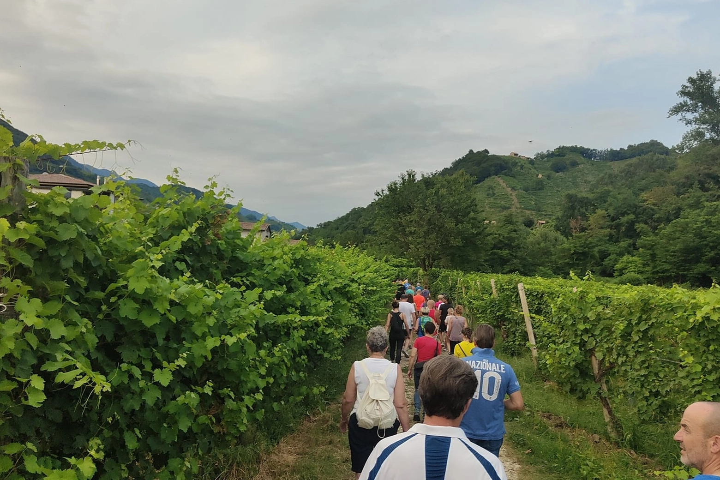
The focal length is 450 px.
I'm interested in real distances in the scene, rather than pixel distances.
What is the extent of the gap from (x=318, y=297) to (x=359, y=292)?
2.77 m

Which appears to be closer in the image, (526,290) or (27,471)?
(27,471)

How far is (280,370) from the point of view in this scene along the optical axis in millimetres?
5508

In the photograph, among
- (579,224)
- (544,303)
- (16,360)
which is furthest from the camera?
(579,224)

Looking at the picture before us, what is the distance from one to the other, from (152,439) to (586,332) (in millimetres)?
6684

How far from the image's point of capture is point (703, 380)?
5.14m

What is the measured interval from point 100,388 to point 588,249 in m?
57.8

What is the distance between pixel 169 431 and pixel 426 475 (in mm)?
1828

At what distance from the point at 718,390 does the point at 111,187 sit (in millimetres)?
6201

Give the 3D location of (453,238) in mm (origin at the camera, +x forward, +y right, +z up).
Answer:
(42281, 8653, 150)

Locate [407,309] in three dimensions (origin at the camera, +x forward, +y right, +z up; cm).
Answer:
(1119, 116, -170)

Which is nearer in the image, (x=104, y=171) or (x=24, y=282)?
(x=24, y=282)

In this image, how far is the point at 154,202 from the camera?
4664 mm

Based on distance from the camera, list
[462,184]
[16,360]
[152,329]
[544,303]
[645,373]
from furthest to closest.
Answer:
[462,184]
[544,303]
[645,373]
[152,329]
[16,360]

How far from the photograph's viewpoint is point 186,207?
177 inches

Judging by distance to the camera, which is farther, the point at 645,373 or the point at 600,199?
the point at 600,199

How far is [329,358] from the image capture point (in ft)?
31.5

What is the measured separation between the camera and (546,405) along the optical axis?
26.5 ft

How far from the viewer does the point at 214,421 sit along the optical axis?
3488 mm

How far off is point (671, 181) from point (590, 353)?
205 ft

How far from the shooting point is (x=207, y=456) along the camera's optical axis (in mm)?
4641

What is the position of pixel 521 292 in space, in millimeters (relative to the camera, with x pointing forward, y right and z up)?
(11359, 4032, -1309)

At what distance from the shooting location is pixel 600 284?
9.98 metres
